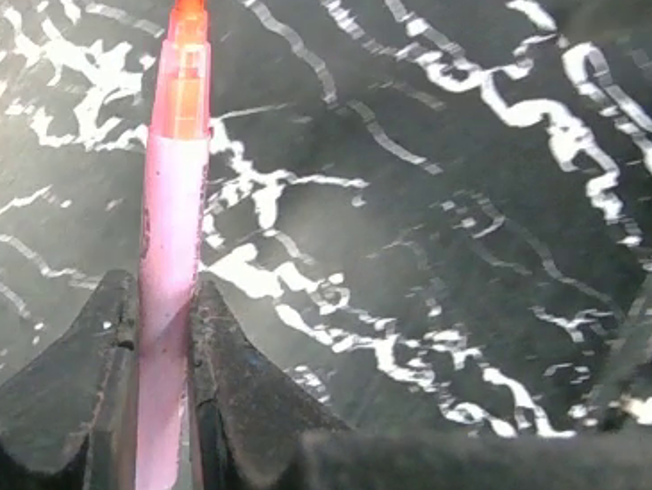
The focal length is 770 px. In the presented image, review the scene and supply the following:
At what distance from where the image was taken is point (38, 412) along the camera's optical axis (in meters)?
0.078

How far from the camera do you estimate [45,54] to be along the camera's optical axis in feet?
0.934

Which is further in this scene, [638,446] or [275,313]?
[275,313]

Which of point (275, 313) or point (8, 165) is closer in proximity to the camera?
point (8, 165)

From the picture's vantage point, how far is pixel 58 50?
287 millimetres

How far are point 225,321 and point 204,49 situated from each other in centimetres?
4.6

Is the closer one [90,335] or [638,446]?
[638,446]

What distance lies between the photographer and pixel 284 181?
33.2 centimetres

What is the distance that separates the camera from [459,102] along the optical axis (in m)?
0.376

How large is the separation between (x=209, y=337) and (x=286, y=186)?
0.748ft

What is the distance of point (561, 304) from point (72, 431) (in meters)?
0.351

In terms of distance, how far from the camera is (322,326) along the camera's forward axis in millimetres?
337

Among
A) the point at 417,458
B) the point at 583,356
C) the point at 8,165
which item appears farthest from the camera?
the point at 583,356

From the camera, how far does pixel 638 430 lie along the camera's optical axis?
42.2cm

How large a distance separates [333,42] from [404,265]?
104 millimetres

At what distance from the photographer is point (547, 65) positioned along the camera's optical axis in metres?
0.401

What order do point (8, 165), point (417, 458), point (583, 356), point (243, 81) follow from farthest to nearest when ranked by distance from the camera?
1. point (583, 356)
2. point (243, 81)
3. point (8, 165)
4. point (417, 458)

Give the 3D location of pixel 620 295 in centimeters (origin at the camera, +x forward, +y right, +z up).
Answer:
(41.6, 14.2, -2.4)

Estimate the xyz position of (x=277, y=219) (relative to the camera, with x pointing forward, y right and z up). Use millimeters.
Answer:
(329, -21, 11)

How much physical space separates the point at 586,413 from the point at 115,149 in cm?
25.9

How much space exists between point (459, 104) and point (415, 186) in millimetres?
47

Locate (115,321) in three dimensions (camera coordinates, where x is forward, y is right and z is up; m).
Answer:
(0.112, -0.031, -0.011)

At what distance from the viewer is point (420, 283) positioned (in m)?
0.361
